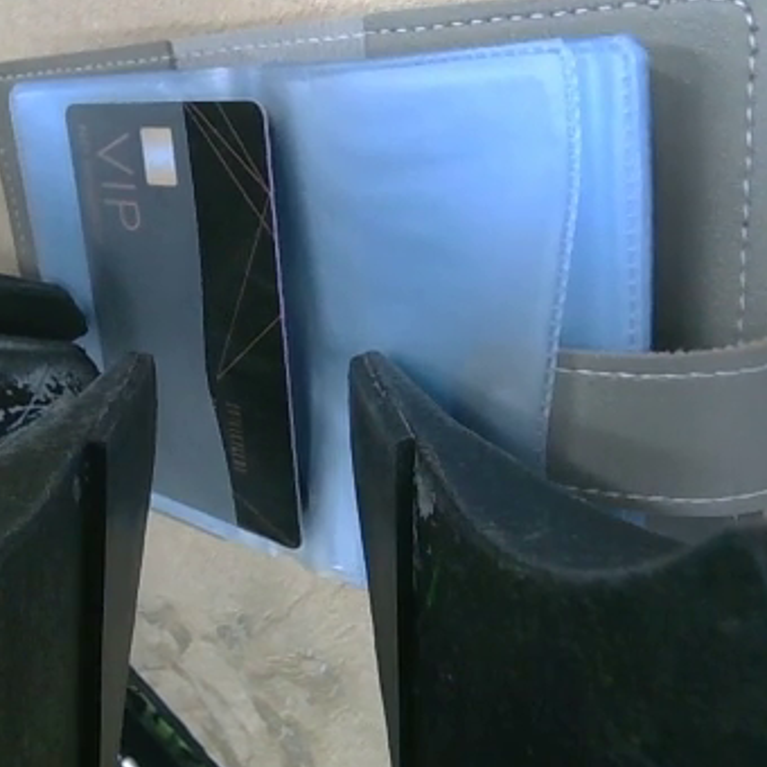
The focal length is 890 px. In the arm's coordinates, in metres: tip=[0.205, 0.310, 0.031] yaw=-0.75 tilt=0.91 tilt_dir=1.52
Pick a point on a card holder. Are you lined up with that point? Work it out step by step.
Card holder: pixel (686, 434)
Spot straight below the gripper: (278, 359)
Error right in the image ≈ 0.068 m
Error up in the image ≈ 0.007 m, after correcting for the viewing angle (in raw pixels, the point is below the landing spot)
Image right, in the arm's axes = (cos(yaw), sin(yaw)) = (cos(-0.75), sin(-0.75)) = (0.732, -0.682)
Image up, in the arm's axes = (-sin(yaw), cos(yaw)) = (0.682, 0.732)
Move = error right * image right + error up * image up = 0.068 * (0.732, -0.682) + 0.007 * (0.682, 0.732) = (0.055, -0.041) m
New position = tip + move = (0.205, 0.310) + (0.055, -0.041) = (0.260, 0.269) m
Length of the move = sqrt(0.055^2 + (-0.041)^2) = 0.069 m
Lined up (within 0.02 m)? 0.069 >= 0.02, so no
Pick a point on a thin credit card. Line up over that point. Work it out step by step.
Thin credit card: pixel (177, 174)
Spot straight below the gripper: (278, 359)
Error right in the image ≈ -0.023 m
Error up in the image ≈ 0.031 m
Image right, in the arm's axes = (cos(yaw), sin(yaw)) = (cos(-0.75), sin(-0.75)) = (0.732, -0.682)
Image up, in the arm's axes = (-sin(yaw), cos(yaw)) = (0.682, 0.732)
Move = error right * image right + error up * image up = -0.023 * (0.732, -0.682) + 0.031 * (0.682, 0.732) = (0.004, 0.038) m
New position = tip + move = (0.205, 0.310) + (0.004, 0.038) = (0.209, 0.348) m
Length of the move = sqrt(0.004^2 + 0.038^2) = 0.038 m
Lined up before the move (within 0.02 m)? 0.038 >= 0.02, so no
